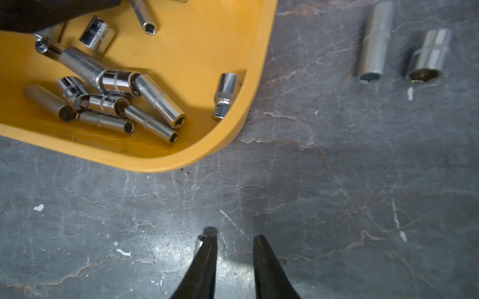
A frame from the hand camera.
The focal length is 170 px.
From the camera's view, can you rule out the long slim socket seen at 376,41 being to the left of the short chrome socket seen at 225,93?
yes
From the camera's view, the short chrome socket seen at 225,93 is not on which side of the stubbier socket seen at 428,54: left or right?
right
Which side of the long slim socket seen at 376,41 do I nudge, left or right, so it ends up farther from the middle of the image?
left
